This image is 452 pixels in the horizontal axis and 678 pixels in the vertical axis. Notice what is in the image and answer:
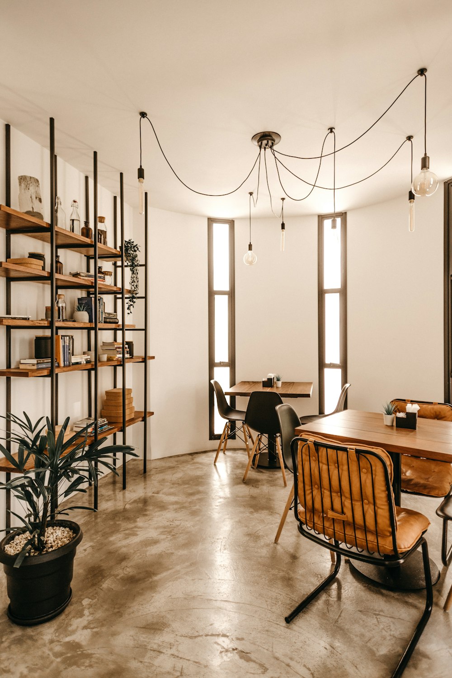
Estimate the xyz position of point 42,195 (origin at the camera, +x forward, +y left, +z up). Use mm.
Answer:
(3215, 1544, 1210)

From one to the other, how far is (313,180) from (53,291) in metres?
2.78

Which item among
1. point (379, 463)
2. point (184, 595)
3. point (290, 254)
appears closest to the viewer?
point (379, 463)

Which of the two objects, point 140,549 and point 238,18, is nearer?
point 238,18

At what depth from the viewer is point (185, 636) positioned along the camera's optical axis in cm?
188

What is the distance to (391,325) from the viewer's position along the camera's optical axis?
4.57 metres

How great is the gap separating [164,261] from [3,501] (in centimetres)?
311

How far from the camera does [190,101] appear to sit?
2.58 meters

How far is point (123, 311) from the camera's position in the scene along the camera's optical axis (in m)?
3.66

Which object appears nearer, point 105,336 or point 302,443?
point 302,443

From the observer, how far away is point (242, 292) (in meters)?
5.24

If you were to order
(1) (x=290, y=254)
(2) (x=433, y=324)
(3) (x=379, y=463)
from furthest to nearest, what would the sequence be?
(1) (x=290, y=254), (2) (x=433, y=324), (3) (x=379, y=463)

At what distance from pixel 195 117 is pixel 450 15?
1.60 m

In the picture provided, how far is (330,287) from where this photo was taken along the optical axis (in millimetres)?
5094

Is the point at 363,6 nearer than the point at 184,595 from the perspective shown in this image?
Yes

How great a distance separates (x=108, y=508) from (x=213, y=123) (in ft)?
10.7

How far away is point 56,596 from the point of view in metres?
2.03

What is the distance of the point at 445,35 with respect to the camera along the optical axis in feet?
6.63

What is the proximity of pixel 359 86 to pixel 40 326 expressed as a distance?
267cm

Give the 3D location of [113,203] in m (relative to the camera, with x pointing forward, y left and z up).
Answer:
(4.38, 1.29, 1.55)

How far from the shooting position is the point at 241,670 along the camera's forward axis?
1681 millimetres

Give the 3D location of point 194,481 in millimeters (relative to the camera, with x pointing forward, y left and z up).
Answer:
(3953, 325, -1474)

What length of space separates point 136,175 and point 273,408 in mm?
2676
